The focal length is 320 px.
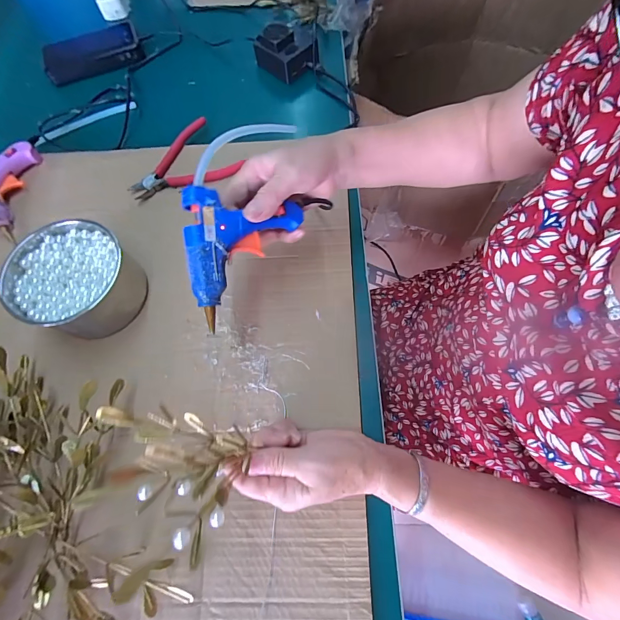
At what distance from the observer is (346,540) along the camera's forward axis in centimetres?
28.6

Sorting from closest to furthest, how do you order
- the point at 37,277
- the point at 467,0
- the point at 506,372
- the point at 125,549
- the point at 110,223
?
the point at 506,372 → the point at 125,549 → the point at 37,277 → the point at 110,223 → the point at 467,0

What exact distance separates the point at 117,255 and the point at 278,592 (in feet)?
1.208

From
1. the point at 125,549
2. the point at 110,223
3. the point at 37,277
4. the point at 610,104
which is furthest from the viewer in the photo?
the point at 110,223

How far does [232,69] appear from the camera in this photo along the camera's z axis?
0.565 m

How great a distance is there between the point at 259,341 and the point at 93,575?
0.254 metres

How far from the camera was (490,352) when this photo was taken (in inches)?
12.88

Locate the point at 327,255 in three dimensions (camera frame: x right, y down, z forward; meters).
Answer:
(0.022, -0.065, 0.397)

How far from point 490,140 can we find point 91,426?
0.482 m

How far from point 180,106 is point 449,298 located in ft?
1.708

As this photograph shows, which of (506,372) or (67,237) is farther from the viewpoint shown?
(67,237)

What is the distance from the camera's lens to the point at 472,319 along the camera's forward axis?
351 mm

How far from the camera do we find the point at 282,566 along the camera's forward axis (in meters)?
0.281

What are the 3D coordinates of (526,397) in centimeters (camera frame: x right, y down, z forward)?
(17.0, 6.9, 24.6)

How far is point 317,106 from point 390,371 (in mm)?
426

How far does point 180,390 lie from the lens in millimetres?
346

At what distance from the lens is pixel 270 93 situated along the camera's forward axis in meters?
0.546

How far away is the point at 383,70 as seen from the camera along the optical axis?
0.877m

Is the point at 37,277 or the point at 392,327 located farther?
the point at 392,327

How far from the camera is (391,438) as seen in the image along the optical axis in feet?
1.380

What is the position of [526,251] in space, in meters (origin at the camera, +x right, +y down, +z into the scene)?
(0.168, -0.045, 0.248)

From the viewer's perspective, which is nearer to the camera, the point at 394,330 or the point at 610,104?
the point at 610,104

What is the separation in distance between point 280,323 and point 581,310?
26.6cm
